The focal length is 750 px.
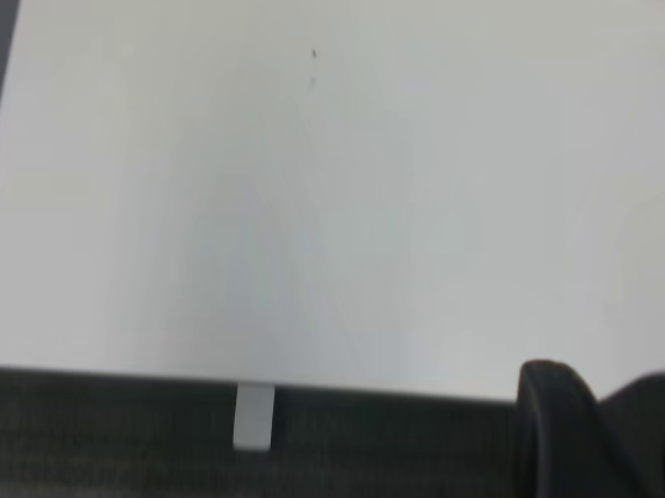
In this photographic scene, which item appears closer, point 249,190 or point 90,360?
point 90,360

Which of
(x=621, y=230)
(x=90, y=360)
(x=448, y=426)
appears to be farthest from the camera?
(x=448, y=426)

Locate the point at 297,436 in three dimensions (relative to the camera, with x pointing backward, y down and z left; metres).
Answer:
(-1.194, 0.296, 0.055)

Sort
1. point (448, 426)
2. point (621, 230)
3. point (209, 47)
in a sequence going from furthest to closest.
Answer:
1. point (448, 426)
2. point (209, 47)
3. point (621, 230)

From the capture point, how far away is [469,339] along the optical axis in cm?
48.7

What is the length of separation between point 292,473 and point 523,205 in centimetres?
78.8

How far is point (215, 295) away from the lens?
1.618 ft

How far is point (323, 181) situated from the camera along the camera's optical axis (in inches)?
20.39

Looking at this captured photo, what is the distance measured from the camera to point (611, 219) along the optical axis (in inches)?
20.18

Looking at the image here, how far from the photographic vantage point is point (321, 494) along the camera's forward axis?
3.836ft

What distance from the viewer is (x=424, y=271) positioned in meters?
0.500

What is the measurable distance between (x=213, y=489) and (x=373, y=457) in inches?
9.90

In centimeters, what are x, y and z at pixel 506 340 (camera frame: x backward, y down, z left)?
(-48.7, 5.9, -11.1)

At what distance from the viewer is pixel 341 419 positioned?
1202mm

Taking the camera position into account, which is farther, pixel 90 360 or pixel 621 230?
pixel 621 230

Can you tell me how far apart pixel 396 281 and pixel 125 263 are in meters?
0.178

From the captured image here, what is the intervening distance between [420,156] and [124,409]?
2.778 ft

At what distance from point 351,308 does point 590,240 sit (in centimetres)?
16.7

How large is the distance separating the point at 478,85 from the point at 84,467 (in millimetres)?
922

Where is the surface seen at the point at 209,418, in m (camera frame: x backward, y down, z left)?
(-1.201, 0.268, 0.194)

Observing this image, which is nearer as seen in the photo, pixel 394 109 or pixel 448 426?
pixel 394 109

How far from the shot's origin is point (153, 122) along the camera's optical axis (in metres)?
0.529

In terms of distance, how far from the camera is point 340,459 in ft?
3.887
